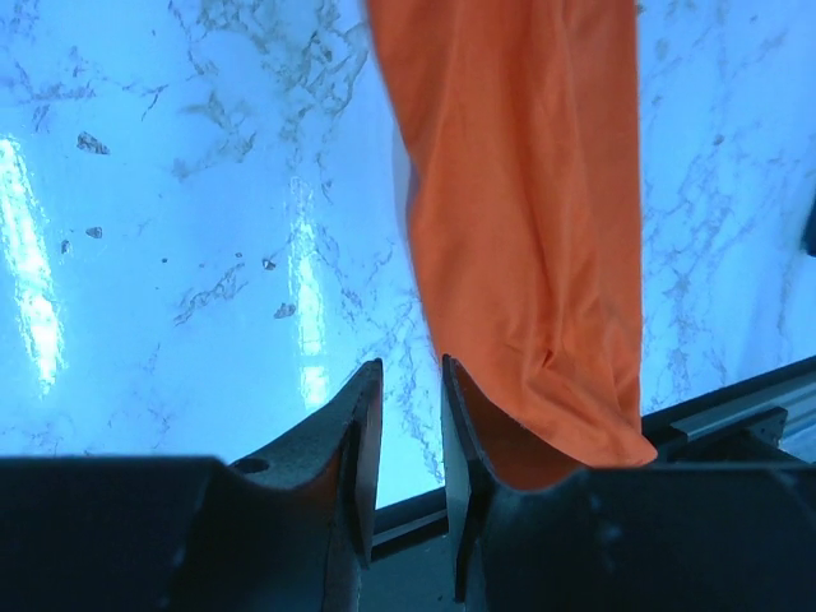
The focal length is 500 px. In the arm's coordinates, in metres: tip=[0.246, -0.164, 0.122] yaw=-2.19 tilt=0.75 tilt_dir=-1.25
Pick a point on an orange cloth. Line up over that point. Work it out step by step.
Orange cloth: at (514, 94)
Where the gripper would land: (299, 287)
Error right in the image ≈ 0.112 m
Error up in the image ≈ 0.091 m
Image right, in the arm's axes = (cos(yaw), sin(yaw)) = (cos(-2.19), sin(-2.19)) = (-0.580, -0.814)
Image up, in the arm's axes = (-sin(yaw), cos(yaw)) = (0.814, -0.580)
Move = error right × image right + error up × image up = 0.112 × (-0.580, -0.814) + 0.091 × (0.814, -0.580) = (0.009, -0.144) m
Goal = tip + move = (0.246, -0.164) + (0.009, -0.144) = (0.255, -0.308) m
Length of the move = √(0.009² + (-0.144)²) = 0.144 m
Lined up before moving (within 0.02 m)? 0.144 ≥ 0.02, so no
